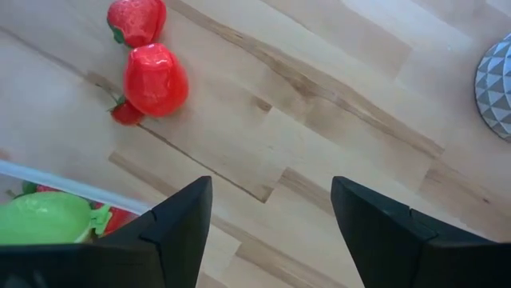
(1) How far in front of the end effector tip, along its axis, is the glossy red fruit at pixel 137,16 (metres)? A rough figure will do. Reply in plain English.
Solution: Looking down the gripper's axis, the fingertips are behind the glossy red fruit at pixel 137,16 by 0.16 m.
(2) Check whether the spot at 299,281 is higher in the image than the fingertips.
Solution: No.
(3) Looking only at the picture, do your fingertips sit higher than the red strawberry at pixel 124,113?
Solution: No.
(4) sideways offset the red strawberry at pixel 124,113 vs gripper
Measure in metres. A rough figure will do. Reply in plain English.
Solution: Relative to the jaws, the side-to-side position of the red strawberry at pixel 124,113 is 0.13 m to the left.
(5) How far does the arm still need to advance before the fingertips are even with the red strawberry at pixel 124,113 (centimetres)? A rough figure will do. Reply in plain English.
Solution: Measured along the approach axis, the fingertips are short of the red strawberry at pixel 124,113 by 14 cm.
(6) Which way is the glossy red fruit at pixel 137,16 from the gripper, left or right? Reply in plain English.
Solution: The lateral correction needed for the glossy red fruit at pixel 137,16 is to the left.
